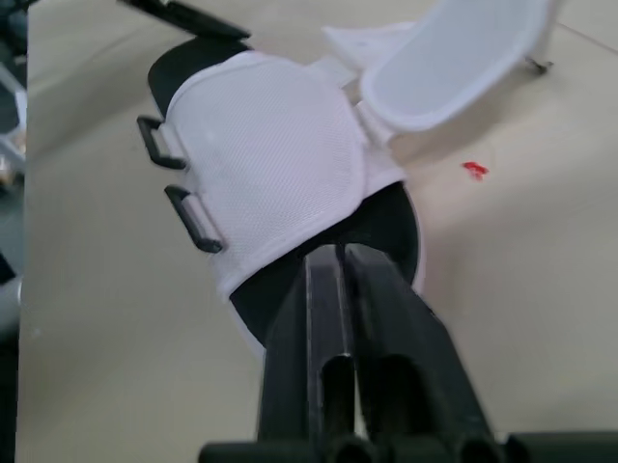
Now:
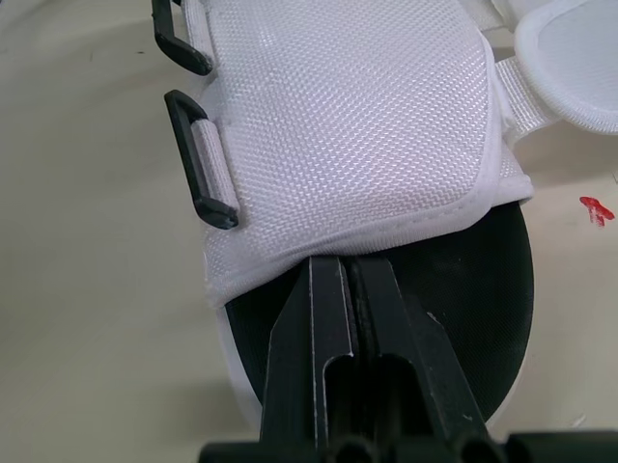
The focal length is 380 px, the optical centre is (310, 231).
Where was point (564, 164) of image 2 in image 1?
[450, 143]
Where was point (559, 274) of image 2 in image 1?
[451, 219]
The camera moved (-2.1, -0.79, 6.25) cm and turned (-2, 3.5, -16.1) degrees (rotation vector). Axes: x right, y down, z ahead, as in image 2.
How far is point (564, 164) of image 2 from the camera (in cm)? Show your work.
In image 1: (450, 143)
Lens distortion: small
Corrected for the turn = (450, 143) rotated by (2, -3.5, 16.1) degrees = (446, 170)
Disparity in x = 446 − 564 = -118 px
Pixels from centre = 446 − 310 = 136 px
Depth = (focal length × move right − pixels from centre × move ahead) ÷ disparity = (380 × (-2.1) − 136 × 6.25) ÷ (-118) = (-798 − 850) ÷ (-118) = -1648 ÷ (-118) = 14.0 cm
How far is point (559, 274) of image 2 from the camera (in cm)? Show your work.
In image 1: (451, 219)
Lens distortion: small
Corrected for the turn = (451, 219) rotated by (2, -3.5, 16.1) degrees = (425, 242)
Disparity in x = 425 − 559 = -134 px
Pixels from centre = 425 − 310 = 115 px
Depth = (focal length × move right − pixels from centre × move ahead) ÷ disparity = (380 × (-2.1) − 115 × 6.25) ÷ (-134) = (-798 − 718.75) ÷ (-134) = -1516.75 ÷ (-134) = 11.3 cm
